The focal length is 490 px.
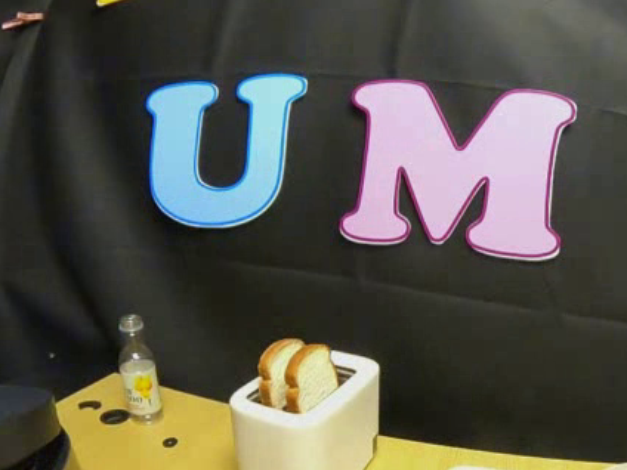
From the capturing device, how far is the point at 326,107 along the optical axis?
780 mm

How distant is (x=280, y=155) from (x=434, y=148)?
25.6 centimetres

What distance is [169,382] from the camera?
0.885m

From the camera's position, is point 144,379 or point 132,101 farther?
point 132,101

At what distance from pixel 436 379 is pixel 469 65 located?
600mm

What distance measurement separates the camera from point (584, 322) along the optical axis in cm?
65.8

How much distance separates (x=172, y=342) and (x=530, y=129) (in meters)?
0.770

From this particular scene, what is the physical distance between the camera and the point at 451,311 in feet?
2.384

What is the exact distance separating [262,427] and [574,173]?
0.615m

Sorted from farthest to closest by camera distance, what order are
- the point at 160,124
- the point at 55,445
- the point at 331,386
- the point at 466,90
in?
the point at 160,124 > the point at 466,90 > the point at 331,386 > the point at 55,445

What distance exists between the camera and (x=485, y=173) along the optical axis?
2.320 ft

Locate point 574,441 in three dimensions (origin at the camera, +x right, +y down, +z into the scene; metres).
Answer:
(0.444, 0.405, 0.658)

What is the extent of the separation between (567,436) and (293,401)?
1.716 feet

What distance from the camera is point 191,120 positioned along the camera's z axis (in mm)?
852

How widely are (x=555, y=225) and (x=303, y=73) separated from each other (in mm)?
514

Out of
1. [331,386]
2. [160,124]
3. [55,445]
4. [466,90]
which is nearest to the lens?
[55,445]

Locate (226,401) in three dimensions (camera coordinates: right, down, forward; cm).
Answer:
(-18.1, 34.9, 85.7)

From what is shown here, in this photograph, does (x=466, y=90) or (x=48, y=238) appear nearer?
(x=466, y=90)

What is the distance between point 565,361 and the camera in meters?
0.667

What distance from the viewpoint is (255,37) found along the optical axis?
32.10 inches

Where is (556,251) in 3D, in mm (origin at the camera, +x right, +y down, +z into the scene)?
(378, 21, 674)

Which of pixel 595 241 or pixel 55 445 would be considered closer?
pixel 55 445

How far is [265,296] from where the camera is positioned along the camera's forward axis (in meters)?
0.822
